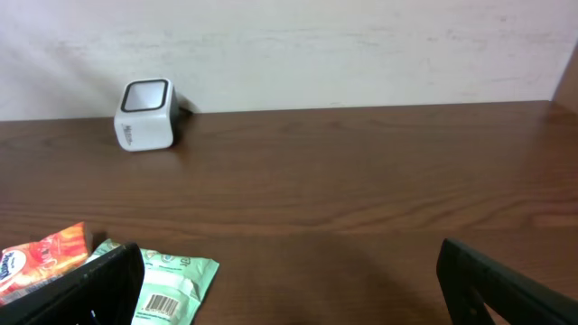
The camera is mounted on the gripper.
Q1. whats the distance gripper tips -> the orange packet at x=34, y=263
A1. The orange packet at x=34, y=263 is 0.294 metres away.

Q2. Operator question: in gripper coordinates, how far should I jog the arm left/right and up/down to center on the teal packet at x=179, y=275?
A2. Move 0.094 metres to the left and 0.125 metres down.

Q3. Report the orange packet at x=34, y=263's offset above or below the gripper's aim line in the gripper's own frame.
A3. The gripper should go 0.125 metres down.

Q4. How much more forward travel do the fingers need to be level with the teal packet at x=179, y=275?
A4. 0.117 metres ahead.

